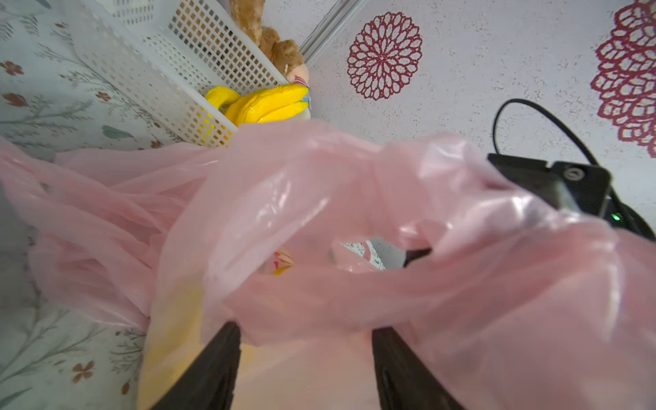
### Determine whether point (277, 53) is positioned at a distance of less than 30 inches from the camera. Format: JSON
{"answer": true}

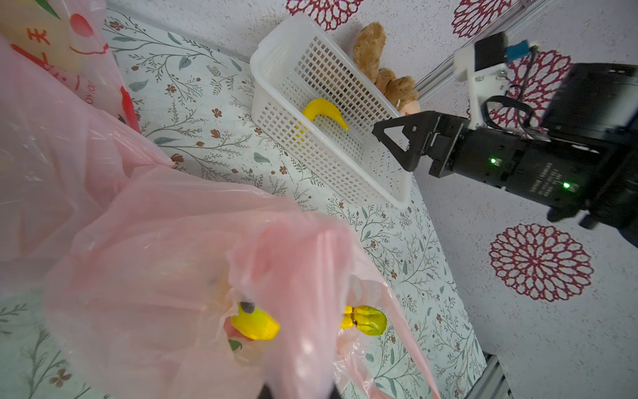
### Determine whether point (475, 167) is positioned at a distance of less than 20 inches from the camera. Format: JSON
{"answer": true}

